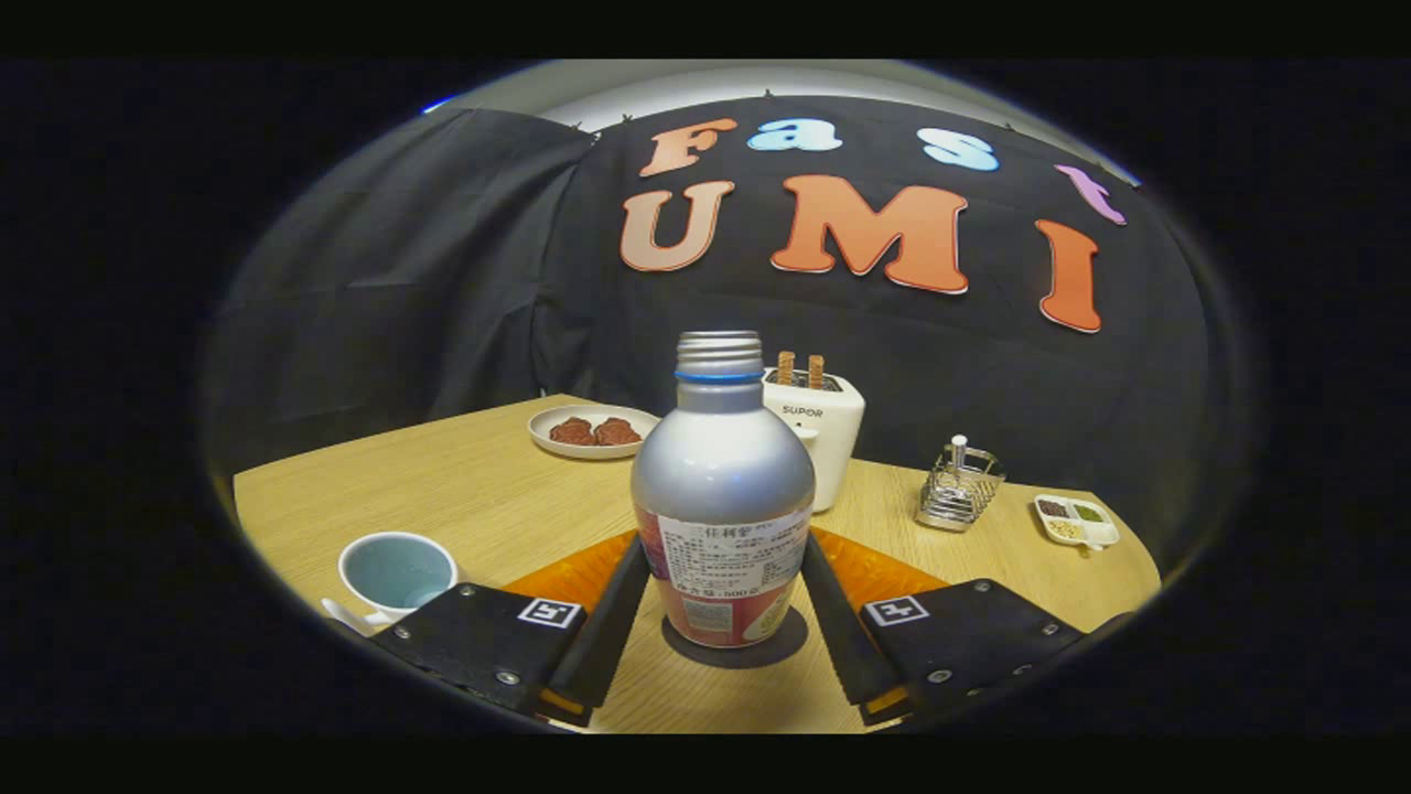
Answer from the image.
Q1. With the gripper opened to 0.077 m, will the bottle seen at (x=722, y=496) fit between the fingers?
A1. Yes.

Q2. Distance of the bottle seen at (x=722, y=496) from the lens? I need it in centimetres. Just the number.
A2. 10.3

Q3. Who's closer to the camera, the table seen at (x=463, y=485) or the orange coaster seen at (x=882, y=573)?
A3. orange coaster

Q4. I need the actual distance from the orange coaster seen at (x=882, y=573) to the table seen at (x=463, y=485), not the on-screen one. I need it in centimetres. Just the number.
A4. 41.9

